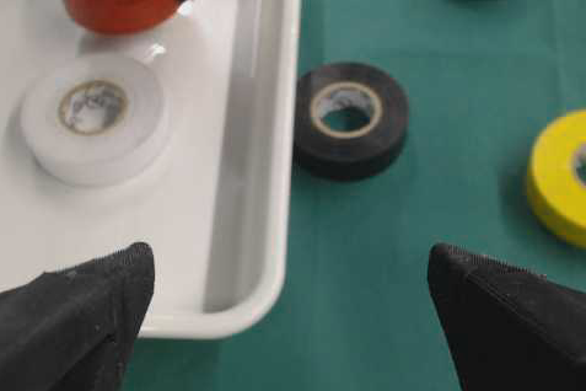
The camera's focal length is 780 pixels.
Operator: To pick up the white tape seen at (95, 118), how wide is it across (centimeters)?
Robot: My estimate is 7 centimeters.
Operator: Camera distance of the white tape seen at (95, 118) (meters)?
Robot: Somewhere near 0.43 meters.
